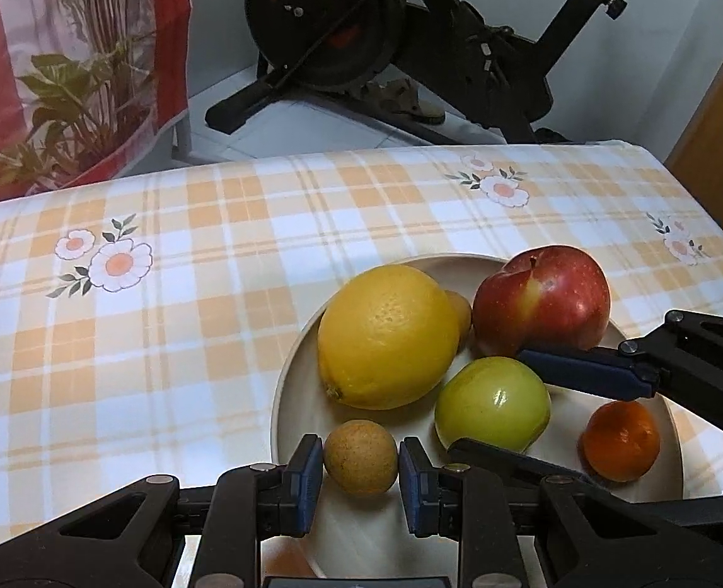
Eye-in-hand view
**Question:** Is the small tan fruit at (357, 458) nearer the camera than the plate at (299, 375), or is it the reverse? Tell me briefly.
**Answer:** The closer one is the small tan fruit.

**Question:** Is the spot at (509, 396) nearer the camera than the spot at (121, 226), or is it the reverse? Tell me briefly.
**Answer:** The closer one is the spot at (509, 396).

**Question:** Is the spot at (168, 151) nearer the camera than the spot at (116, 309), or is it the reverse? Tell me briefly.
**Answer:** The closer one is the spot at (116, 309).

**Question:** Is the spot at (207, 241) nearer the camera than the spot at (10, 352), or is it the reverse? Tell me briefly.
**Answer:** The closer one is the spot at (10, 352).

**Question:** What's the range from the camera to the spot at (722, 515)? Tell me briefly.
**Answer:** The spot at (722, 515) sits about 3.7 inches away.

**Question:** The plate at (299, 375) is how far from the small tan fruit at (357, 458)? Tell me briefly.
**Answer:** Around 2.1 inches.

